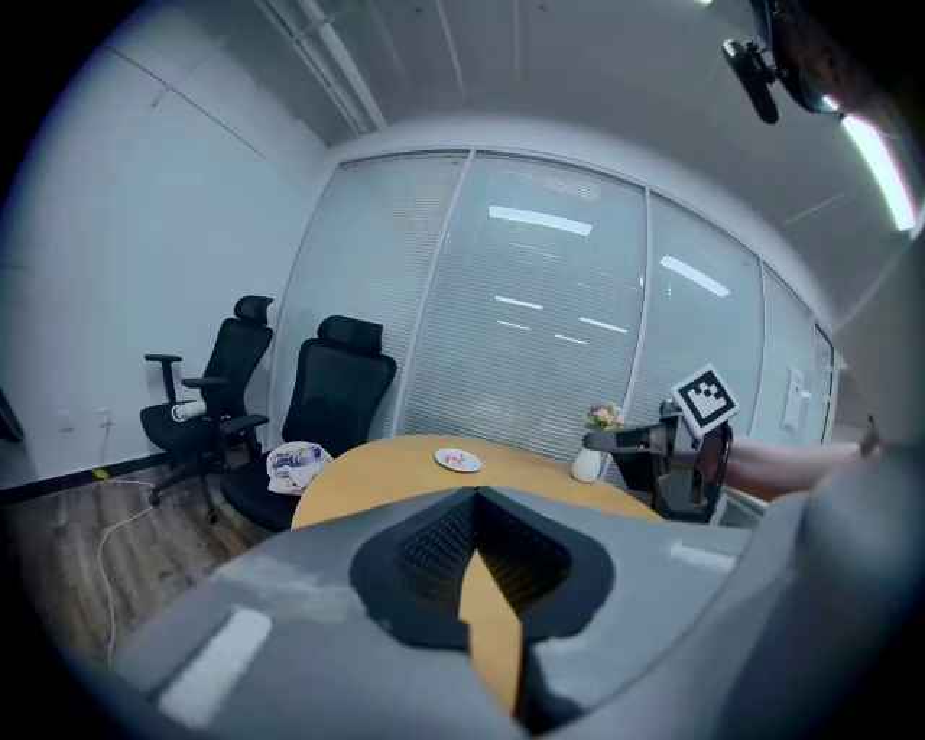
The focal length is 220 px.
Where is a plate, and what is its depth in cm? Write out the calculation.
Location: (460, 461)
Edges: (435, 454), (480, 465)
Size in pixels = √((480 - 435)² + (465 - 454)²) = 46 px
Actual size ≈ 15.1 cm
Depth = focal length · actual size / size in pixels = 220 · 15.1 / 46 = 72.2 cm
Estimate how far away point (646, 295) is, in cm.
88.0
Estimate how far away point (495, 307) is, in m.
1.024
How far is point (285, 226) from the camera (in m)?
1.132
